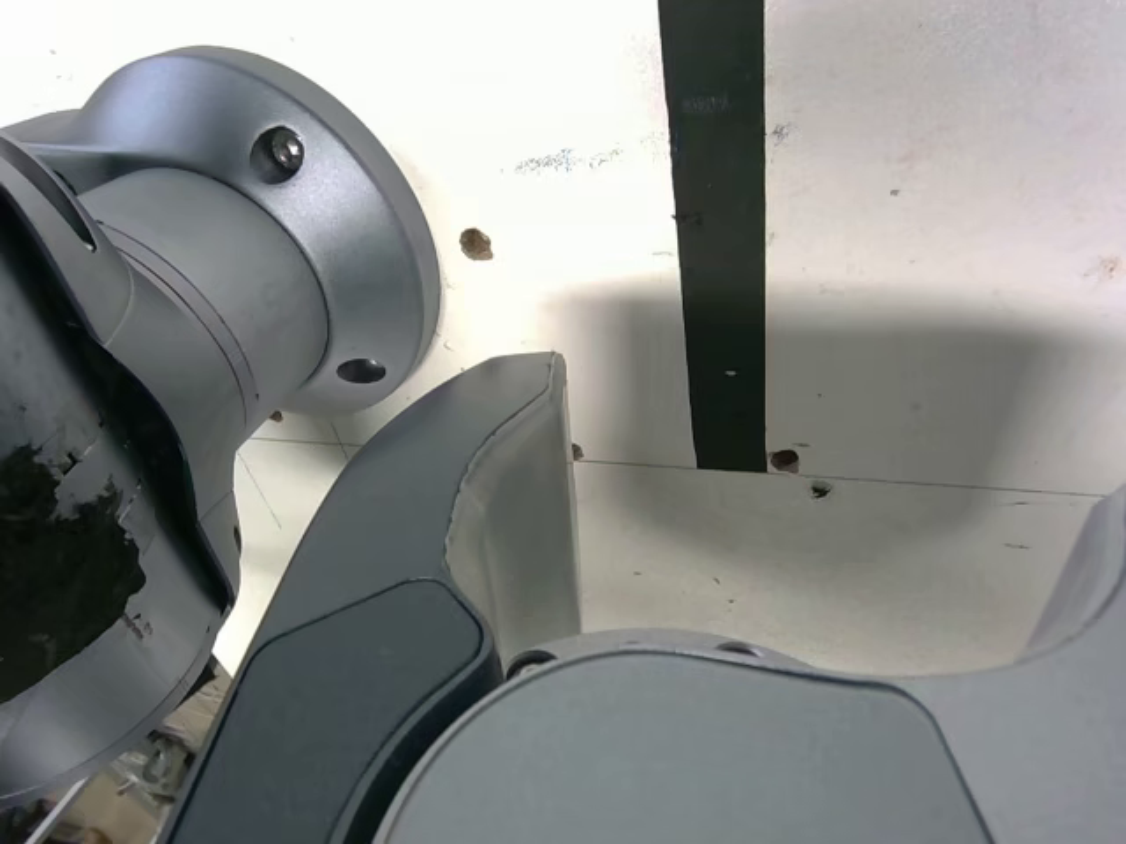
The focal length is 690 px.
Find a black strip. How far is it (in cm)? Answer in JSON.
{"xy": [709, 36], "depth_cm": 13.4}
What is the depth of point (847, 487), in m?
0.193
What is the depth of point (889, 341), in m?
0.163
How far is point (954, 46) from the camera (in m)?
0.124
